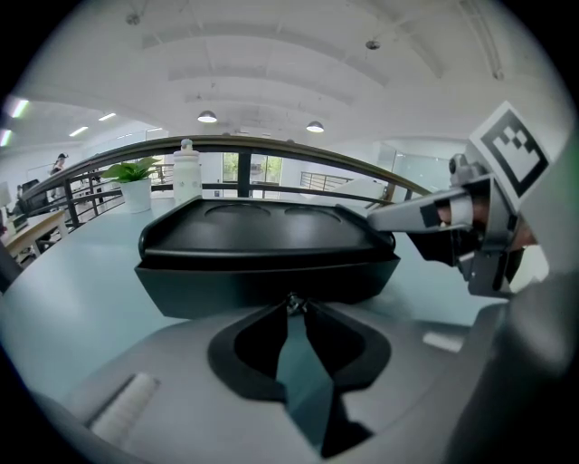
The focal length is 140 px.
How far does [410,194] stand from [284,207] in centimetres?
153.5

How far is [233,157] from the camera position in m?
6.569

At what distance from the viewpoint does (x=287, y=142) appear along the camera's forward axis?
0.617 m

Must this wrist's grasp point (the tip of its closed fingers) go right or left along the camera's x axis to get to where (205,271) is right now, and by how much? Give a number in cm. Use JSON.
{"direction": "left", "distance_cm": 7.9}

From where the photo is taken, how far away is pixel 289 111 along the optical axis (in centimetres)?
441.5

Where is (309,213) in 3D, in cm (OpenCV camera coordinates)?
(2.2, -2.7, 20.0)

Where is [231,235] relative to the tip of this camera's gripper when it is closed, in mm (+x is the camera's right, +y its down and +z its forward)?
(-63, -50, 3)

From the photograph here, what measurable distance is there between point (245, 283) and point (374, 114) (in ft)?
16.497

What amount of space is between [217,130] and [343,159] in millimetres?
7196

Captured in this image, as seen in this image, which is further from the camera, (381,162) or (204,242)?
(381,162)

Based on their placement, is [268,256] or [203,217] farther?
[203,217]

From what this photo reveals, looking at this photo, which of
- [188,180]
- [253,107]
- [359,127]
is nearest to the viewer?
[188,180]

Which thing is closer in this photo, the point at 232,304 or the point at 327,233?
the point at 232,304

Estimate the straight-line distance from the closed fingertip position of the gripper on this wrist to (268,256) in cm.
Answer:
4.7

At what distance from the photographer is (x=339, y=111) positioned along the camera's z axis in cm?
398.2

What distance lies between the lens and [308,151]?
0.660 meters

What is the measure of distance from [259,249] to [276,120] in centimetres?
699.9

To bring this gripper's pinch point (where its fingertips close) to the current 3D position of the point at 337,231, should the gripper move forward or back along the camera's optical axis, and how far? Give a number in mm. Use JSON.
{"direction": "forward", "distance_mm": 44}

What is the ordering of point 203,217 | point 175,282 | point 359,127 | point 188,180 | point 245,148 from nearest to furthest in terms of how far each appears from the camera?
point 175,282
point 203,217
point 188,180
point 245,148
point 359,127

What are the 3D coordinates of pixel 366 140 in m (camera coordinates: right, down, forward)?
(2.218, -2.831, 3.470)

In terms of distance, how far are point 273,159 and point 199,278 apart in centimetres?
814.1

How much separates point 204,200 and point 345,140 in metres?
5.638

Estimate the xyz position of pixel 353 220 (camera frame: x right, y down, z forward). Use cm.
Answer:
(9.0, -1.7, 20.0)

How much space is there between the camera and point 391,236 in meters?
0.138

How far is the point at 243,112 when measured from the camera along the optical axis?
173.48 inches

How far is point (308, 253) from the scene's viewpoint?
0.350 ft

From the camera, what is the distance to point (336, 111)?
13.323ft
